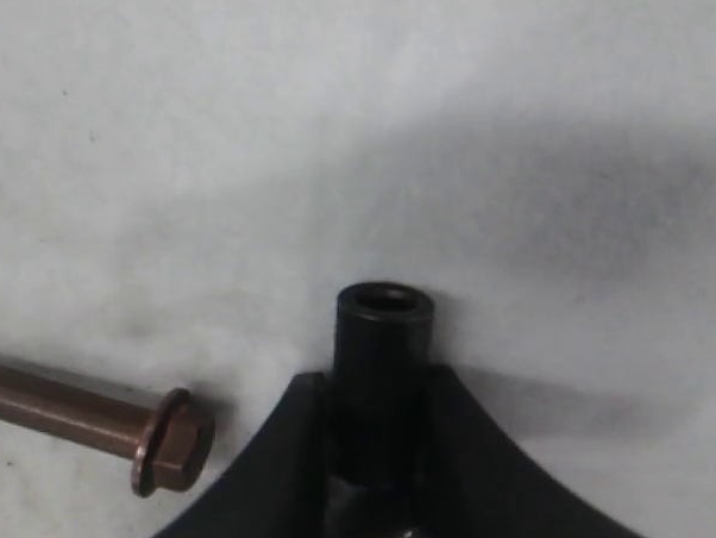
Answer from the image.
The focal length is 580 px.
Depth of the spot at (81, 113) from the viewer? Tell me briefly. Answer: Depth: 0.102 meters.
does the spot at (290, 417) exceed 0.05 meters in distance from the camera Answer: Yes.
Depth reading at the spot at (256, 318)? Tell me briefly. Answer: Roughly 0.113 meters.
Please estimate how far the spot at (309, 133) lies from the spot at (256, 318). Tell me briefly. Answer: Looks like 0.037 meters.
